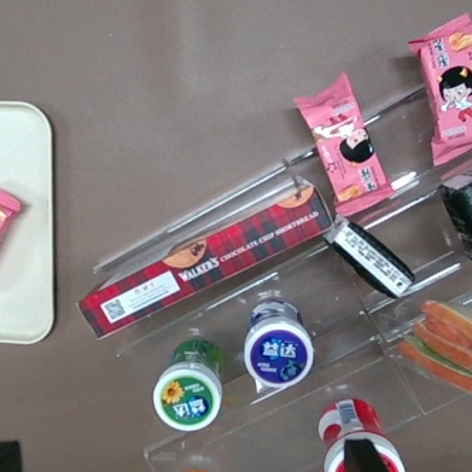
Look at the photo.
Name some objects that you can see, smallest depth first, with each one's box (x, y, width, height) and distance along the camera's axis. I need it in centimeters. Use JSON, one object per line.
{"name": "small plastic bottle", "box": [245, 299, 69, 88], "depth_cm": 43.4}
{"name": "small plastic bottle", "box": [152, 338, 71, 93], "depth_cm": 44.5}
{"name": "red plaid cookie box", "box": [78, 185, 255, 153], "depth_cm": 48.7}
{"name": "pink snack packet", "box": [294, 73, 98, 143], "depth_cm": 50.6}

